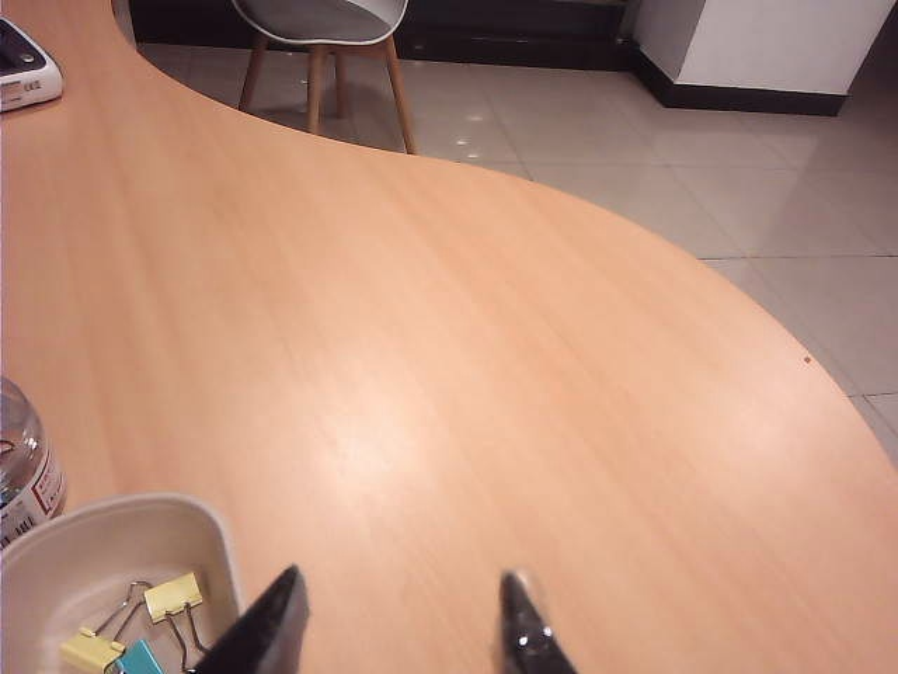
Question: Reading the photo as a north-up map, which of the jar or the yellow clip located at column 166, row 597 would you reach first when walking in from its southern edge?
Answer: The yellow clip

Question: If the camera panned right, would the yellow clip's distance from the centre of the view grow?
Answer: Yes

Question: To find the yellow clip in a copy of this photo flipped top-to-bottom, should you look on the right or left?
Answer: Left

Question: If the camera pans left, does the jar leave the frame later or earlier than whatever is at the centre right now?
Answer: Later

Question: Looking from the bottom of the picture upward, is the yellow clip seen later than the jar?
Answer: No

